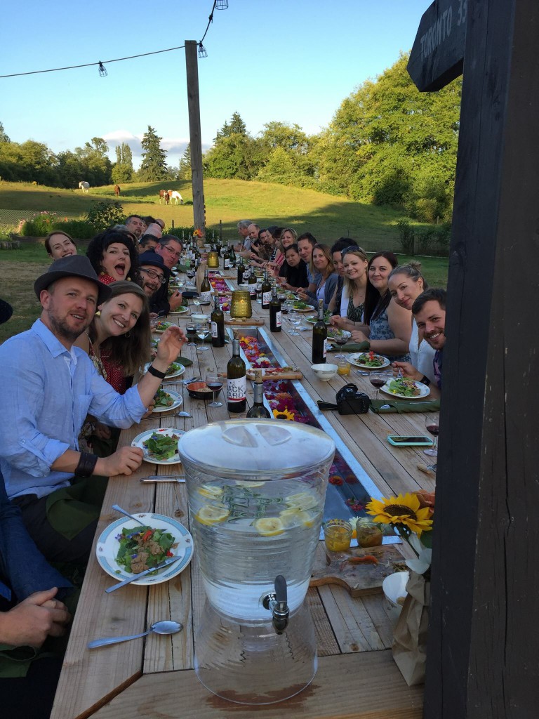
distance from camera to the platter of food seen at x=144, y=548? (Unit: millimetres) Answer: 1603 mm.
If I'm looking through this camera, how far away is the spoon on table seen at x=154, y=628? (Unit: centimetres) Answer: 139.6 cm.
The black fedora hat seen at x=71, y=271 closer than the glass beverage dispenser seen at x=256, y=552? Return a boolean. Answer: False
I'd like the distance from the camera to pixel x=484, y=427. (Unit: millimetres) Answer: 1046 mm.
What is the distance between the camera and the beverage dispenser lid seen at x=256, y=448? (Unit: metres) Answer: 1.294 m.
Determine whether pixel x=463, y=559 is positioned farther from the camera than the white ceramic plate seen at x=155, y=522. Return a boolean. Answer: False
